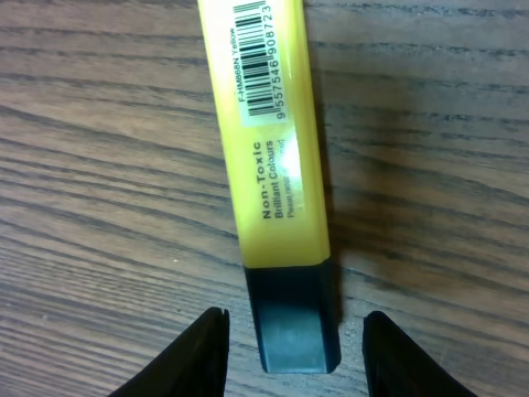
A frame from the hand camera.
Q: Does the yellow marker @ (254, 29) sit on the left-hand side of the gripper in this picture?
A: Yep
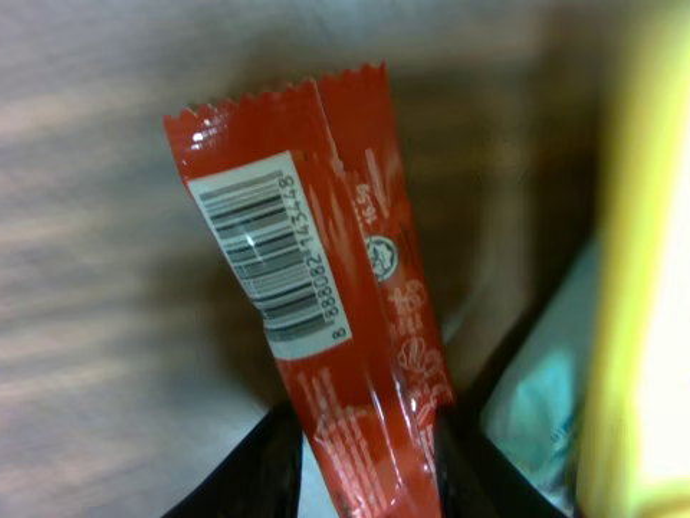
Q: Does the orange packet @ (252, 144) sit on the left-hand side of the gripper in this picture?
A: Yep
